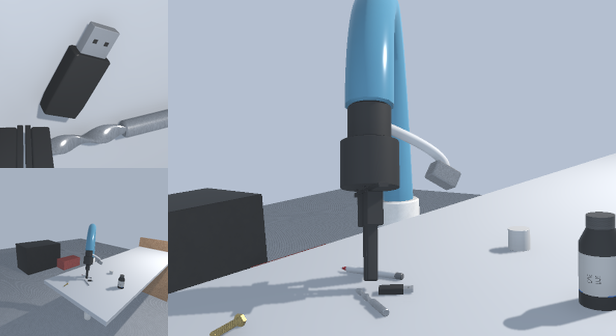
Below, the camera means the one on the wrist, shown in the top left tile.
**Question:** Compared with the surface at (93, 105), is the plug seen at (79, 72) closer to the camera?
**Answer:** Yep

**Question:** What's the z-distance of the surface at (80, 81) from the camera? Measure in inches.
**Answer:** I'd estimate 6.0 in.

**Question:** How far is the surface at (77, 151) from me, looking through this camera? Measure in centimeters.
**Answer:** Close to 19.1 cm.

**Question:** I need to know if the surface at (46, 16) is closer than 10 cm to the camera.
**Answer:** Nope

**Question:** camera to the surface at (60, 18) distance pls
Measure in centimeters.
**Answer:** I'd estimate 14.0 cm.

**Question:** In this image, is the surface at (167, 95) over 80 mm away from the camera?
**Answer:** Yep

